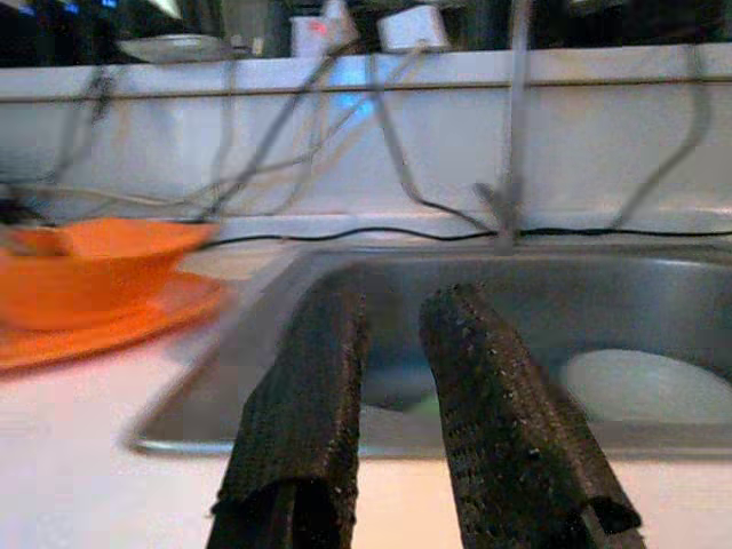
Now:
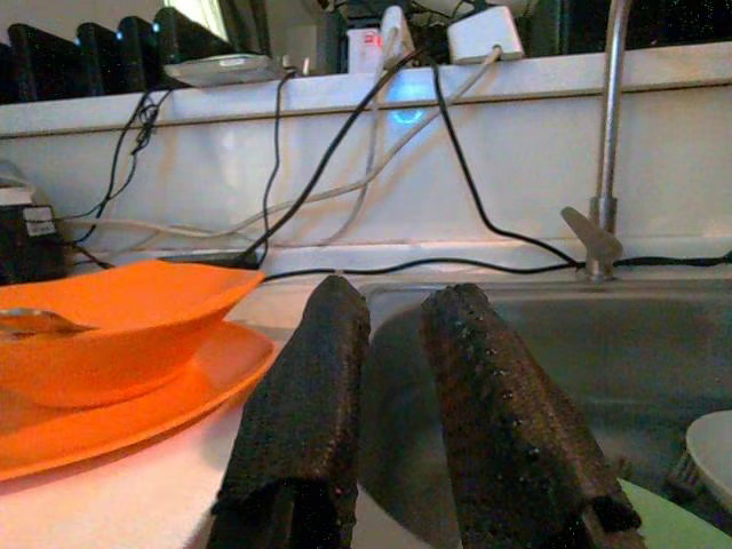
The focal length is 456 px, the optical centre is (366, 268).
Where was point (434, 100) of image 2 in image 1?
[370, 85]
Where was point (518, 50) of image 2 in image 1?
[442, 44]
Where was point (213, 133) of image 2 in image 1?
[166, 107]
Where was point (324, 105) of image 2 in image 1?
[270, 86]
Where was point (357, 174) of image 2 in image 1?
[300, 150]
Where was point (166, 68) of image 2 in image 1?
[121, 43]
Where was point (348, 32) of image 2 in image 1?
[295, 19]
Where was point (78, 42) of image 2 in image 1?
[33, 14]
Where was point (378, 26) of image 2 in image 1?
[321, 15]
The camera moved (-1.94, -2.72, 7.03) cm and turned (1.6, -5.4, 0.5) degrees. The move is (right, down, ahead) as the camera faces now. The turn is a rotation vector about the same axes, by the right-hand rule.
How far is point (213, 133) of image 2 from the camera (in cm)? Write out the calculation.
Same point in image 1: (166, 107)
Lens distortion: small
Without the rotation = (166, 107) rotated by (-1.6, 5.4, -0.5) degrees = (216, 128)
Parallax in y = 128 - 133 = -5 px, too small to triangulate
Depth by eye: about 56.6 cm
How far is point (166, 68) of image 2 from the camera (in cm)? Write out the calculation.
Same point in image 1: (121, 43)
Lens distortion: small
Without the rotation = (121, 43) rotated by (-1.6, 5.4, -0.5) degrees = (175, 70)
Parallax in x = 175 - 166 = 9 px, too small to triangulate
Depth by eye: about 49.9 cm
